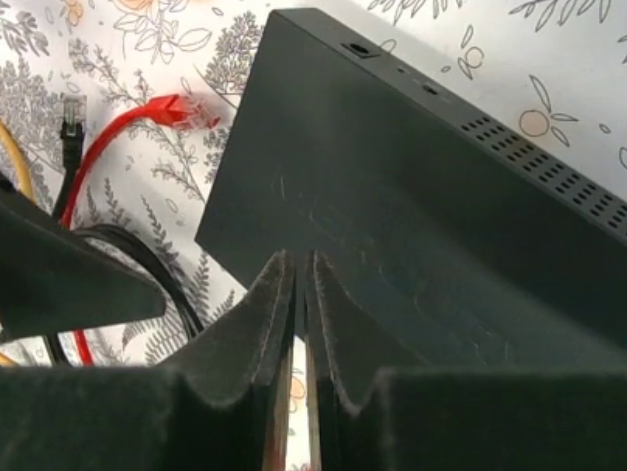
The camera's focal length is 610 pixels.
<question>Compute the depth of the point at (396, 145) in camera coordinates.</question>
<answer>~17.7 cm</answer>
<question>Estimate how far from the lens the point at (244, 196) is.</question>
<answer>~22.1 cm</answer>
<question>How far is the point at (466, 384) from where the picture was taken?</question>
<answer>~3.6 cm</answer>
